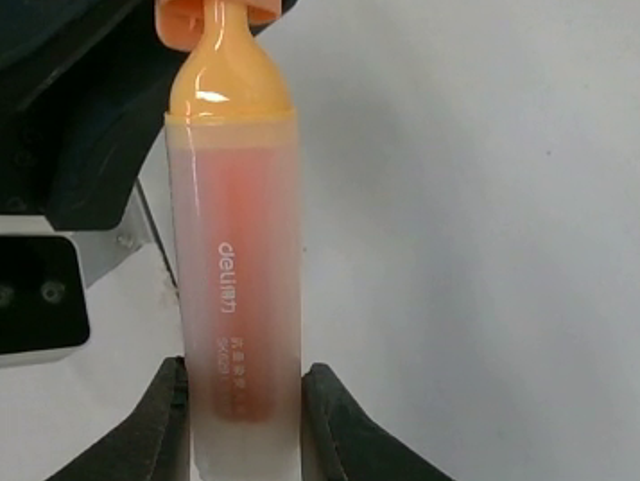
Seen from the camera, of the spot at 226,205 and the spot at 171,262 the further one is the spot at 171,262.
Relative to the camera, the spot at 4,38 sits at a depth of 5.9 in.
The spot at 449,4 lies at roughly 14.9 in from the camera.
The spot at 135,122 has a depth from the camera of 7.2 in.
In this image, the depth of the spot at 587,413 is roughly 12.2 in.
